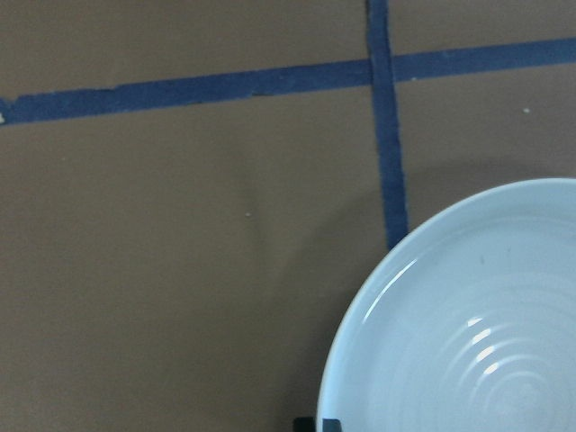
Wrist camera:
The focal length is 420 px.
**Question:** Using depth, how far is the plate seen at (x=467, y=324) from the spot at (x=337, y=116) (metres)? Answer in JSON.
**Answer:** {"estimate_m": 0.098}

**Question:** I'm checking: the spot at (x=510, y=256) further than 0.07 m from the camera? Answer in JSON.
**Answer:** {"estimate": true}

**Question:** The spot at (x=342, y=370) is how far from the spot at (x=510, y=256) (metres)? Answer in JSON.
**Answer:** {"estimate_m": 0.081}

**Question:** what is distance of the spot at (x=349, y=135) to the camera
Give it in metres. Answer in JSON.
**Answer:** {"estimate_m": 0.169}

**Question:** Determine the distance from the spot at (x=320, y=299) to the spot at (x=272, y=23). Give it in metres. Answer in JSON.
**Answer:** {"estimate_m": 0.111}

